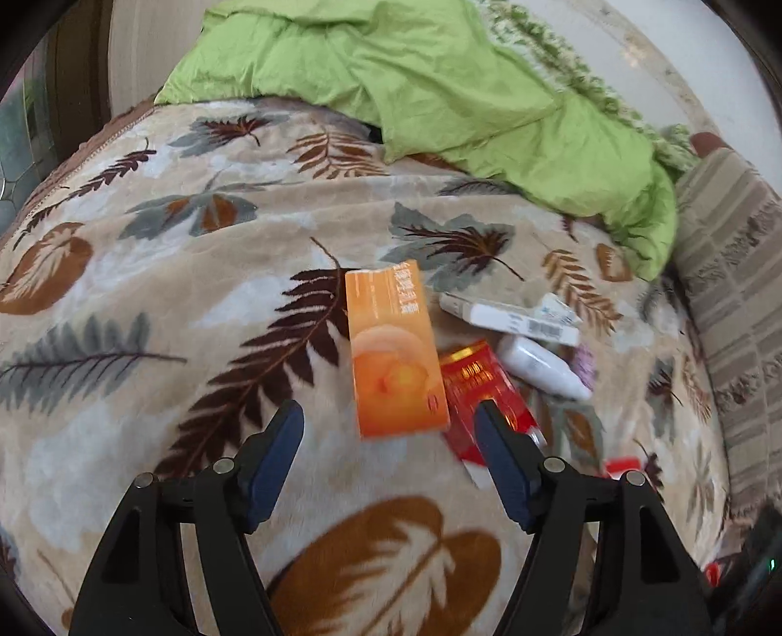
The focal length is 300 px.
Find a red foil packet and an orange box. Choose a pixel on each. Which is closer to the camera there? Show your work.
Red foil packet: at (476, 379), depth: about 18.7 cm
Orange box: at (393, 356), depth: about 15.9 cm
Depths: 15.9 < 18.7
Closer: orange box
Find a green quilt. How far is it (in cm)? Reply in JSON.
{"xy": [440, 88], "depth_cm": 30.2}
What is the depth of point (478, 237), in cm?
30.7
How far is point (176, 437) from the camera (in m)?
0.124
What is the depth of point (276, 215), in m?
0.219
